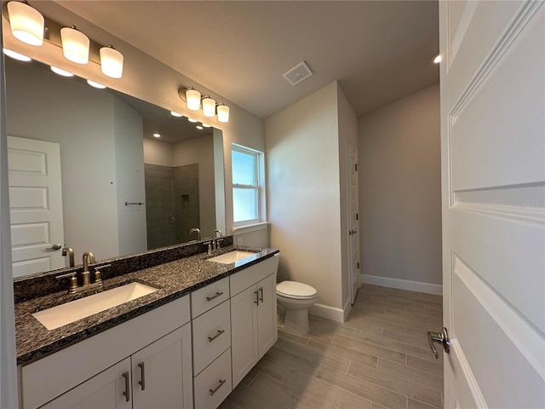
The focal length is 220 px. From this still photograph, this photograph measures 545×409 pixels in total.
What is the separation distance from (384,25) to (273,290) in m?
2.32

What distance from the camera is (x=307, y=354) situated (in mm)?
1946

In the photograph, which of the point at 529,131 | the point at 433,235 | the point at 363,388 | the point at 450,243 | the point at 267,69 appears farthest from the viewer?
the point at 433,235

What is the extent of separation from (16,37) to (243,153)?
1.88m

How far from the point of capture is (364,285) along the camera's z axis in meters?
3.39

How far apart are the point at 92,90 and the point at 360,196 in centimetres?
333

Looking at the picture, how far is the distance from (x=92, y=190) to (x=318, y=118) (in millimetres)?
2147

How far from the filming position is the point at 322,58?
1.93 meters

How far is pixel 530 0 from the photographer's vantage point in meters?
0.26

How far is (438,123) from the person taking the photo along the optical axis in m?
2.87

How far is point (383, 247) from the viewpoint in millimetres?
3330

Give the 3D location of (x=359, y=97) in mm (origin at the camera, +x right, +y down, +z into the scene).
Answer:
(1114, -1364, 2803)

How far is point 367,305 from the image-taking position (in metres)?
2.78

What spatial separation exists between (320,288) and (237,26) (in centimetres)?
254

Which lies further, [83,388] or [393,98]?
[393,98]

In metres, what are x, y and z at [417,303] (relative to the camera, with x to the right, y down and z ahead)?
(1.83, 1.25, 2.77)

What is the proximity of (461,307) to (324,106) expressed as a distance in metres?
2.30

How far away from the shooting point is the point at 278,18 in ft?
4.86

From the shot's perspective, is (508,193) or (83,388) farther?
(83,388)

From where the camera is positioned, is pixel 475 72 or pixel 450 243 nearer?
pixel 475 72

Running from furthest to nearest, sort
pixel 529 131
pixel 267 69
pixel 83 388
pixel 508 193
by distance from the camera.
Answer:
pixel 267 69 > pixel 83 388 > pixel 508 193 > pixel 529 131

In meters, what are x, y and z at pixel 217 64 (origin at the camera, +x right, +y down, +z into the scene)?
(-0.45, -1.15, 1.81)

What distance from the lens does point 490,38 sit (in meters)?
0.36
